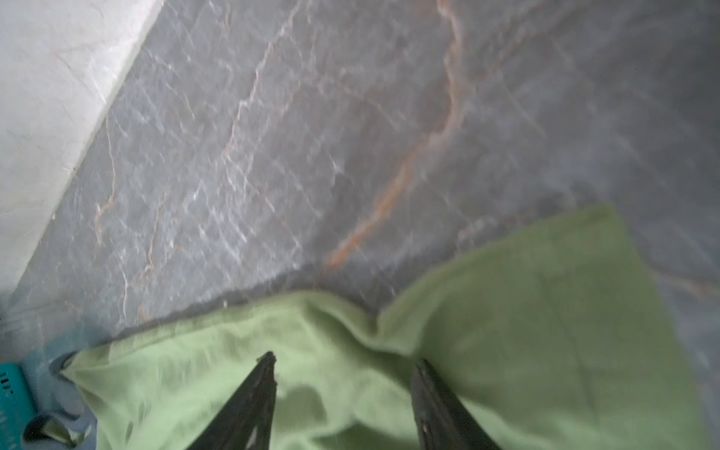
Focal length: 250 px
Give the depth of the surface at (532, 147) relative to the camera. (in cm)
7.7 cm
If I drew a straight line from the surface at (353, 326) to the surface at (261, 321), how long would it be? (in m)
0.058 m
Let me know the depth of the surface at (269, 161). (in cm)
12.4 cm
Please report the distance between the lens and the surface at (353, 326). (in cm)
10.9 cm
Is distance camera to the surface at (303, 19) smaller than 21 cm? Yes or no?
yes
